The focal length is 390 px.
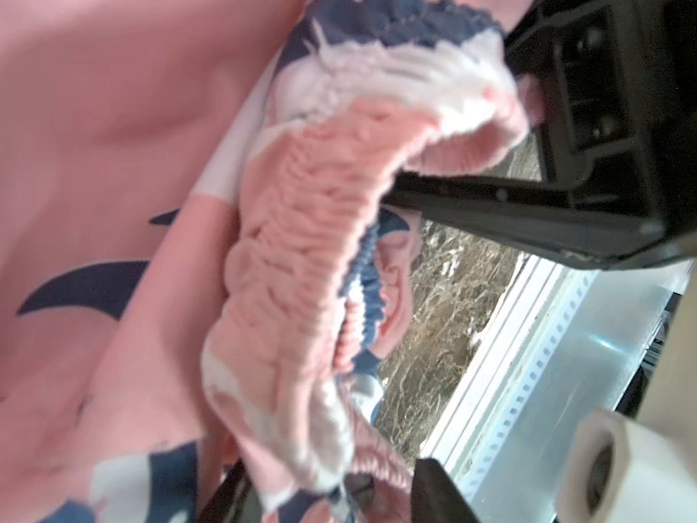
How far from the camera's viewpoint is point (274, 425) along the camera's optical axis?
71 millimetres

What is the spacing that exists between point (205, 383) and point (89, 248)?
4.3cm

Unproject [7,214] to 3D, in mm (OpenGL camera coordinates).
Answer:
(-70, 9, -78)

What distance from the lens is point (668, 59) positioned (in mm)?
92

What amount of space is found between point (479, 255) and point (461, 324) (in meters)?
0.04

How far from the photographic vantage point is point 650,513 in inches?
3.49

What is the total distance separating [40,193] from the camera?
0.08m

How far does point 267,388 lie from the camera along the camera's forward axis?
71mm

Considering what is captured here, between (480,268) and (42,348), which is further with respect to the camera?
(480,268)

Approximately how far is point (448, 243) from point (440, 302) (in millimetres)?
32

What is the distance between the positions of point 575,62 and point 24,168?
12.9cm

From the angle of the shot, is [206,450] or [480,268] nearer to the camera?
[206,450]

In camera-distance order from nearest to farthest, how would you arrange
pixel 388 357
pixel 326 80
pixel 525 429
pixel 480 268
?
pixel 326 80
pixel 388 357
pixel 480 268
pixel 525 429

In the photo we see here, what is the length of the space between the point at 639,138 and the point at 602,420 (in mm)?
67

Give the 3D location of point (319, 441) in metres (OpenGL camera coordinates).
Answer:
(-0.006, -0.032, -0.074)

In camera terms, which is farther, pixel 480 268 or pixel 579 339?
pixel 579 339

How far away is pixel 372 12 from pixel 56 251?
83 mm

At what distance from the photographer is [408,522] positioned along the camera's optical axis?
0.338ft

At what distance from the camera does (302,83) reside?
0.07 m

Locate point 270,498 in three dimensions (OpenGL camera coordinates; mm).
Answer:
(-16, -44, -78)

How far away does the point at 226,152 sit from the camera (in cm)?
8.0

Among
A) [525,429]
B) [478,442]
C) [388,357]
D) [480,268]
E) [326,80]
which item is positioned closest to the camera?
[326,80]

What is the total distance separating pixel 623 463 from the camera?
0.09m
